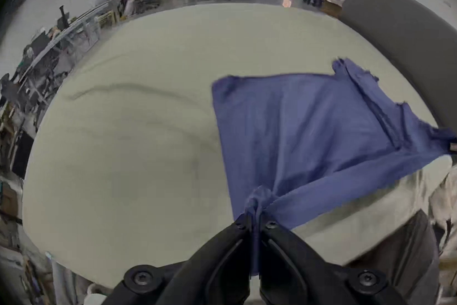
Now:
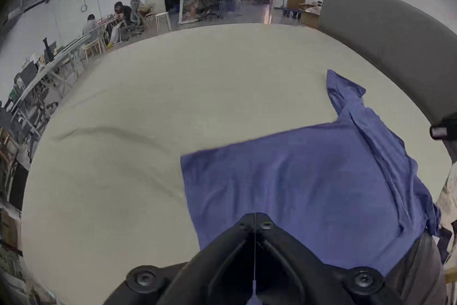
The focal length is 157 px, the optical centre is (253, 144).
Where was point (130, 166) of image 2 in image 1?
[153, 114]
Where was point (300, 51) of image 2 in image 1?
[319, 35]
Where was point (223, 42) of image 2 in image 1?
[245, 18]
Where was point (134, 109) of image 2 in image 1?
[158, 67]
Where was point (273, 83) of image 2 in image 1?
[292, 58]
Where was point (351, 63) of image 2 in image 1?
[366, 54]
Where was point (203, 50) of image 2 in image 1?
[226, 24]
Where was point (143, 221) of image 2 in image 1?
[161, 162]
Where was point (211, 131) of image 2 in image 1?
hidden
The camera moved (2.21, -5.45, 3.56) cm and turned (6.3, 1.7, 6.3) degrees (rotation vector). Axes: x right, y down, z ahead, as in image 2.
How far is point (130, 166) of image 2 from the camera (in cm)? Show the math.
In image 1: (153, 114)
Lens distortion: too large to triangulate
Estimated depth ≈ 26.4 cm
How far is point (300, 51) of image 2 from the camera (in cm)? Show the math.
In image 1: (319, 35)
Lens distortion: too large to triangulate
Estimated depth ≈ 66.3 cm
